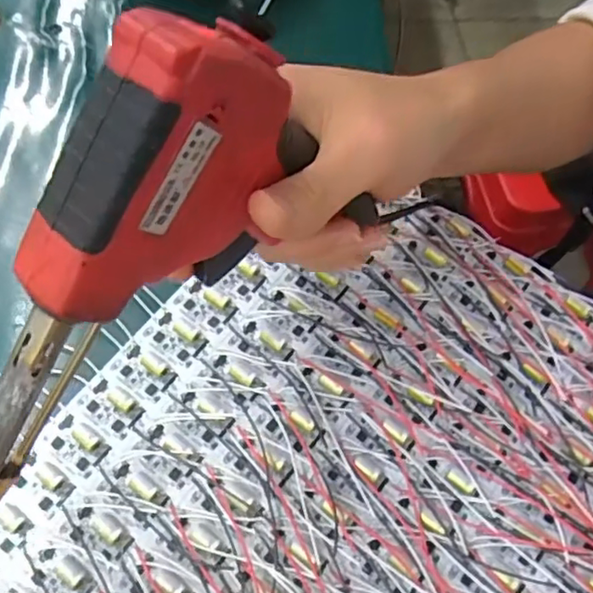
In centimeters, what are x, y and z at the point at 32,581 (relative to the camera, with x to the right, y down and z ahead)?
(-11.0, 11.9, 23.3)

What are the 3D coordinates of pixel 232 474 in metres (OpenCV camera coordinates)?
(-0.029, 0.079, 0.258)

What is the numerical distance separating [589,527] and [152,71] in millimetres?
246

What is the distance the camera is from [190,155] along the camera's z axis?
0.531 feet

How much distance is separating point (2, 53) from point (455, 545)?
0.371m

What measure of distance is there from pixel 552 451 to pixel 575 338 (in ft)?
0.203

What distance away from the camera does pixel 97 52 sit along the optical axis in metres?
0.375

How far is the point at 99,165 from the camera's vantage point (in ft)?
0.506

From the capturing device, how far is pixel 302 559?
24.1 cm

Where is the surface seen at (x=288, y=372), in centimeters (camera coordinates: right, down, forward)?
(-0.4, 3.7, 28.1)

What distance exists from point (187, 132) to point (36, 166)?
0.704 feet

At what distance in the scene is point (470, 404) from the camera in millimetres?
283

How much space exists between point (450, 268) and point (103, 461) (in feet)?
0.638

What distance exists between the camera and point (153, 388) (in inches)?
10.85

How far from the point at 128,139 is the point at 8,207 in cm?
20.0

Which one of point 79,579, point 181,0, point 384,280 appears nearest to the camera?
point 79,579

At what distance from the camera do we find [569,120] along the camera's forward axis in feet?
1.159

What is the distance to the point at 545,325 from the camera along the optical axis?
0.305 metres

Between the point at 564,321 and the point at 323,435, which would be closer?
the point at 323,435

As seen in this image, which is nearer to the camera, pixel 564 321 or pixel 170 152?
pixel 170 152

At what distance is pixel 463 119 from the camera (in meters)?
0.247

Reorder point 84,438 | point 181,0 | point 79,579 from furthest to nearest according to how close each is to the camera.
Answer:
point 181,0
point 84,438
point 79,579

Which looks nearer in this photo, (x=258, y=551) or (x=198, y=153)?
(x=198, y=153)
